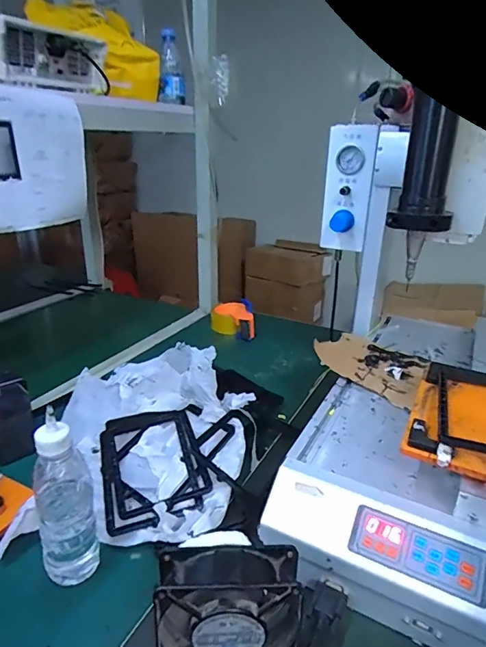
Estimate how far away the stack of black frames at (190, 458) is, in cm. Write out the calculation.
Endpoints: (155, 412), (155, 527)
Real size ≈ 15.9 cm
Size in the image = 527 - 412 = 115 px
Focal length ≈ 430 px
Distance from the camera = focal length * real size / size in the image = 430 * 15.9 / 115 = 59.5 cm
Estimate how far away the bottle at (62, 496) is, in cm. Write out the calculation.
Endpoints: (50, 406), (70, 586)
Real size ≈ 19.4 cm
Size in the image = sqrt((70 - 50)^2 + (586 - 406)^2) = 181 px
Distance from the camera = focal length * real size / size in the image = 430 * 19.4 / 181 = 46.1 cm
